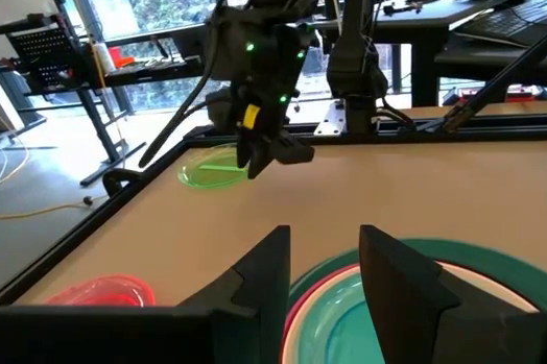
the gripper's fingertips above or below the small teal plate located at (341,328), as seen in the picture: above
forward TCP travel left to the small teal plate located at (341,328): 11.0 cm
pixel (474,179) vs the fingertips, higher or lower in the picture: higher
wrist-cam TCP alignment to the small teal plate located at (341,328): 2.8 cm to the right / 14.2 cm down
